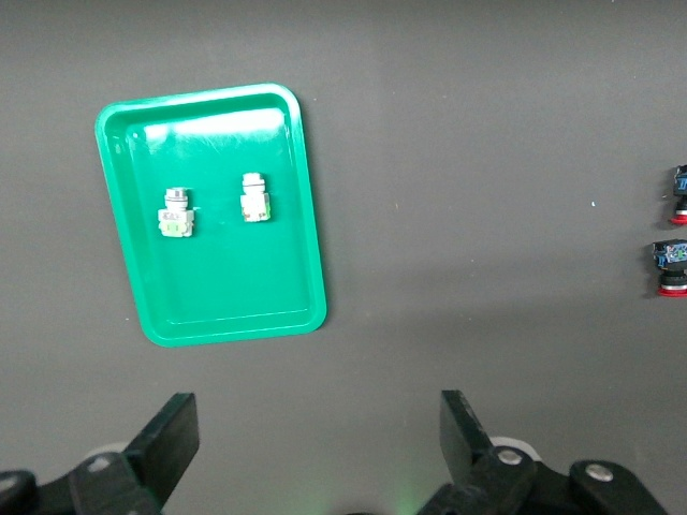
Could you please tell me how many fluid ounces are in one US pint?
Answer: There are 16 US fluid ounces in one US pint.
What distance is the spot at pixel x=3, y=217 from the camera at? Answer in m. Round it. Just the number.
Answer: 0.58
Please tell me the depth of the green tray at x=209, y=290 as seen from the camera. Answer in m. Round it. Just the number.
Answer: 0.60
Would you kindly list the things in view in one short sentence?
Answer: A green tray, two small white objects inside it, two small dark objects with red ends at the right edge, and black gripper fingers at the bottom are in view.
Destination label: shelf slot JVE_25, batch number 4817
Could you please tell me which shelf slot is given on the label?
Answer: Shelf slot JVE_25
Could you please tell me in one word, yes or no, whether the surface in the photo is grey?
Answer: Yes
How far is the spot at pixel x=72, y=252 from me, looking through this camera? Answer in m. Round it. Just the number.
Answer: 0.59
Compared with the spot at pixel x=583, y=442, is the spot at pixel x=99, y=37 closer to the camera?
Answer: Yes
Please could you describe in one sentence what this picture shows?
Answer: The picture shows a gripper's view of a grey surface with a green tray holding two small white pieces, and two dark pieces with red ends off to the right.
